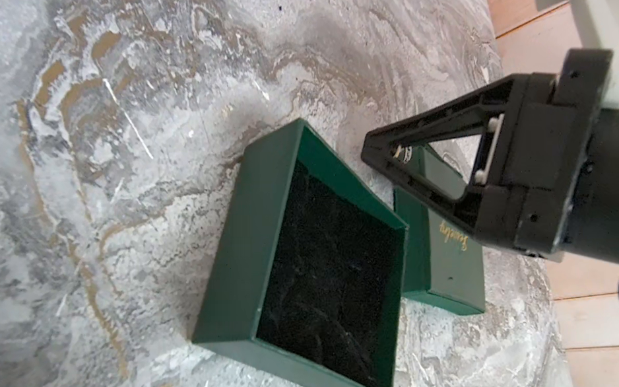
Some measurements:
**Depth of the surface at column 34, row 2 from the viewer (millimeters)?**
Around 138 millimeters

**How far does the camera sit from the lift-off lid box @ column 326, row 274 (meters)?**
Around 0.183 meters

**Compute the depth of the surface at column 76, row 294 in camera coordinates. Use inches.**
Around 4.9 inches

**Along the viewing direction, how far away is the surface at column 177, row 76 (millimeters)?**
Around 171 millimeters

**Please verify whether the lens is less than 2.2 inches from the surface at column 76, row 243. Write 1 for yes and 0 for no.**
0

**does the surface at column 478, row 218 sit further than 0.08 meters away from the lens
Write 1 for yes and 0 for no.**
1

